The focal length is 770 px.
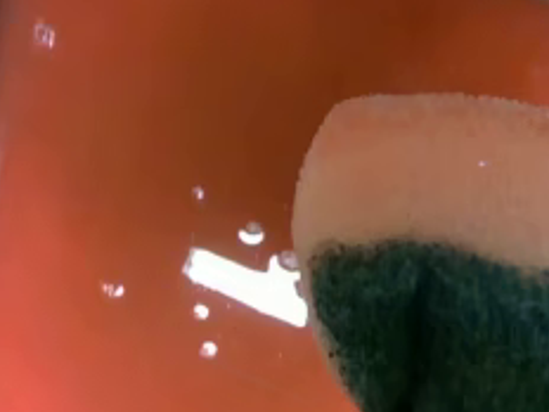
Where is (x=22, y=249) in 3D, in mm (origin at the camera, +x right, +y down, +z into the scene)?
(-71, 13, 253)

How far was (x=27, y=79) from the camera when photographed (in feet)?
0.745

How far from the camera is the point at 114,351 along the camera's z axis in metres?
0.263

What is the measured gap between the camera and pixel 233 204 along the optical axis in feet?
0.749

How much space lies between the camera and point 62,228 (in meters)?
0.247

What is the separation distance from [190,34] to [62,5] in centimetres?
3.3

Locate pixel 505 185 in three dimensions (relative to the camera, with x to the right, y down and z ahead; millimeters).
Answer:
(22, -2, 69)

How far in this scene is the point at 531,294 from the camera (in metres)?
0.066

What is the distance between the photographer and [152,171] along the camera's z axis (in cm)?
23.1

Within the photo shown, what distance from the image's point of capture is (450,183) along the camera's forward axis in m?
0.071

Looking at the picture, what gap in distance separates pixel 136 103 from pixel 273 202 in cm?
4.5

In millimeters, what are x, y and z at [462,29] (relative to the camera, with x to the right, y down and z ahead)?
(47, -44, 188)

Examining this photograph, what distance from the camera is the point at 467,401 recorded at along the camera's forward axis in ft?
0.228

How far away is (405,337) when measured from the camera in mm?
74
